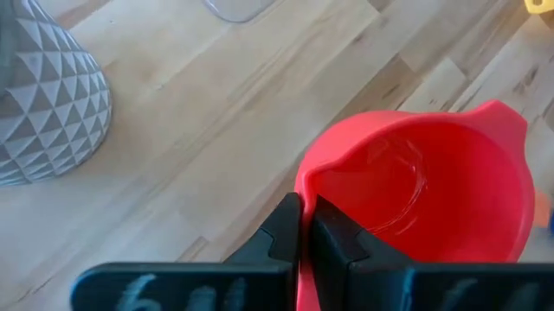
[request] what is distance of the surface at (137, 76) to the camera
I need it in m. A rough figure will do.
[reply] roughly 0.25 m
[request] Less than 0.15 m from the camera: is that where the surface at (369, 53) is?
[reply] no
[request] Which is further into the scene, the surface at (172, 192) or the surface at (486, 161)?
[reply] the surface at (172, 192)
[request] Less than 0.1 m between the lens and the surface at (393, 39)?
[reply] no
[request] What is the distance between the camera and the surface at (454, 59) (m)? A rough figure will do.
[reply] roughly 0.32 m
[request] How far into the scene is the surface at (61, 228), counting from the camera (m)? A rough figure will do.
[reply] roughly 0.23 m
